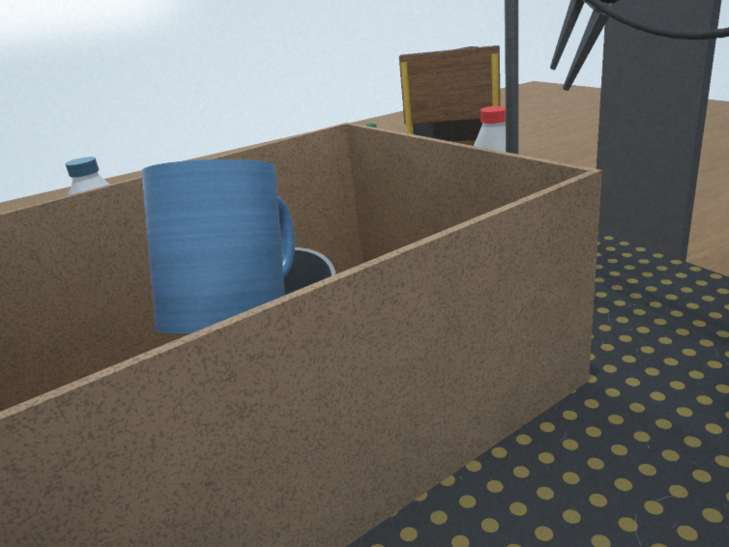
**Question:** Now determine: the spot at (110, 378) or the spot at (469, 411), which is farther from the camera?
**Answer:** The spot at (469, 411).

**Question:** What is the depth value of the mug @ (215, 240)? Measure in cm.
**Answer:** Roughly 33.3cm.

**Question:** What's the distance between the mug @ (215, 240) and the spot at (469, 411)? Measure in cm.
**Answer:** Roughly 19.3cm.

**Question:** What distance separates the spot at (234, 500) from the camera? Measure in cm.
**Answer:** Roughly 29.2cm.

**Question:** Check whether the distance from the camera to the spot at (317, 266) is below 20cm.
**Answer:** No.

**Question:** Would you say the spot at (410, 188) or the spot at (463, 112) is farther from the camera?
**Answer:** The spot at (463, 112).

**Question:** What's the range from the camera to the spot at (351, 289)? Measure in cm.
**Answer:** Roughly 29.5cm.

